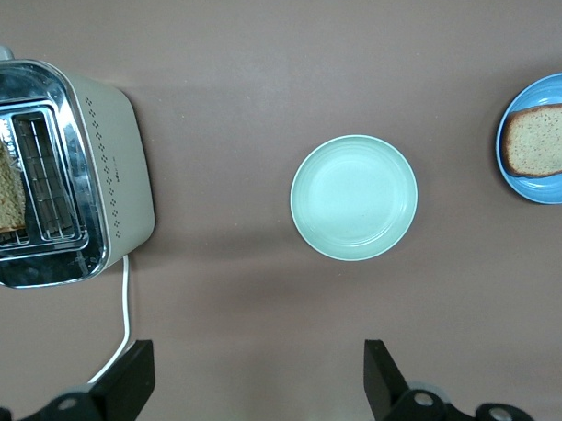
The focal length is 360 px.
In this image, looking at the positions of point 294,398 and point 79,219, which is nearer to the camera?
point 79,219

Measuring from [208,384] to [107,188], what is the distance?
409 mm

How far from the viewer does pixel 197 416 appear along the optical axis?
0.647 meters

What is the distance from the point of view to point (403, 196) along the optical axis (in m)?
0.567

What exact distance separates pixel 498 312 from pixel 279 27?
598 millimetres

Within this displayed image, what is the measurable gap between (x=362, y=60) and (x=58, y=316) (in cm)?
65.9

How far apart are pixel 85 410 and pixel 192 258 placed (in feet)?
1.651

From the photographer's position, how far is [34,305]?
60.6 cm

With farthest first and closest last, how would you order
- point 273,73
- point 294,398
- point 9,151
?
point 294,398
point 273,73
point 9,151

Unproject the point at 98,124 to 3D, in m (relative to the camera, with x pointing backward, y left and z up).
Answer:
(-0.420, 0.215, 0.102)

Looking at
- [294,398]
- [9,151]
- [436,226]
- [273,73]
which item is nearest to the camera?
[9,151]

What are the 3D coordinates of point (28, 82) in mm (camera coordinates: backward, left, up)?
(-369, 263, 133)

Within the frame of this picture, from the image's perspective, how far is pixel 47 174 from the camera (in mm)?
425

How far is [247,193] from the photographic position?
577 millimetres

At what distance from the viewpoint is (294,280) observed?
1.976 ft

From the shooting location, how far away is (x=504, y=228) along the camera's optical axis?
1.929 feet

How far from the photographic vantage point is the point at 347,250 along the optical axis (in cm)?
58.2

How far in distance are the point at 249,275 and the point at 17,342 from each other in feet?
1.400

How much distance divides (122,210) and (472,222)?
0.536 metres

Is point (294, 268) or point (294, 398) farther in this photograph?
point (294, 398)

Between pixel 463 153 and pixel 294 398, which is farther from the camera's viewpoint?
pixel 294 398

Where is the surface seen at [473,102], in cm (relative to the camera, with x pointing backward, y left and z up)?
(-55.3, -30.1, 16.9)

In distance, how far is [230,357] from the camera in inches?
24.64
